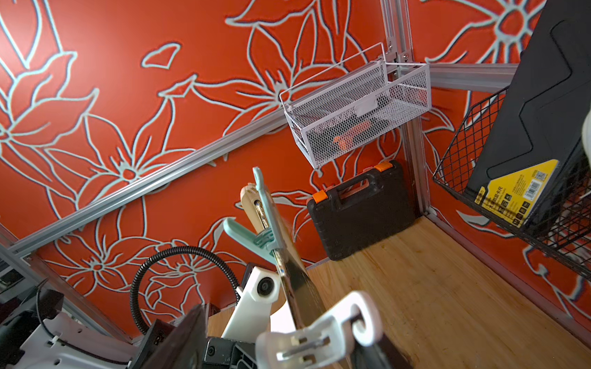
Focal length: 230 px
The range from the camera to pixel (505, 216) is 30 centimetres.
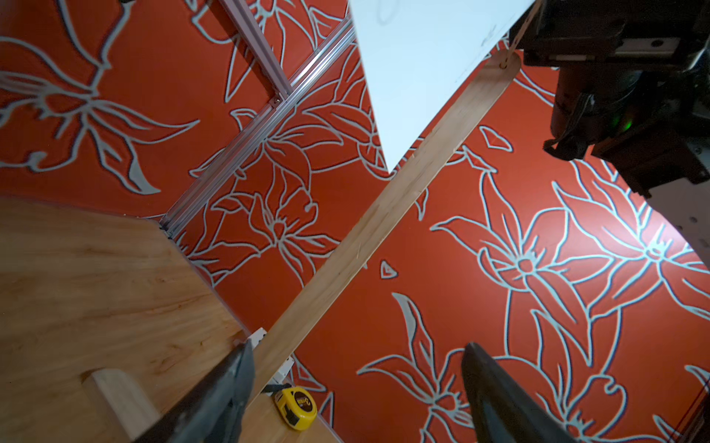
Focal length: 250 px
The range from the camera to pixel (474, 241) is 53 centimetres.
